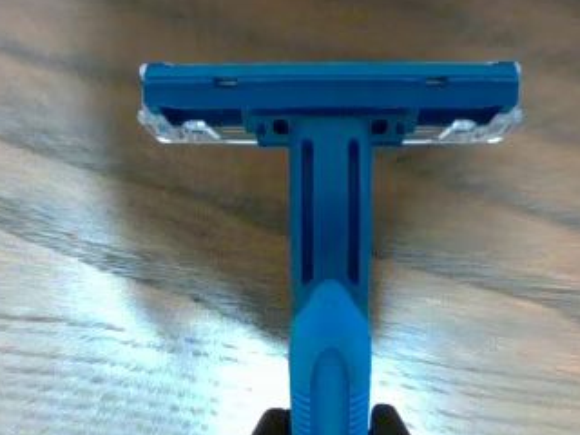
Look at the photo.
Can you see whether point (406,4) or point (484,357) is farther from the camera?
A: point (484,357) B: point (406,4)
A

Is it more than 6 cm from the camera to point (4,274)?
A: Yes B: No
A

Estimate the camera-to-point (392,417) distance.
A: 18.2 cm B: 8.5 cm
B

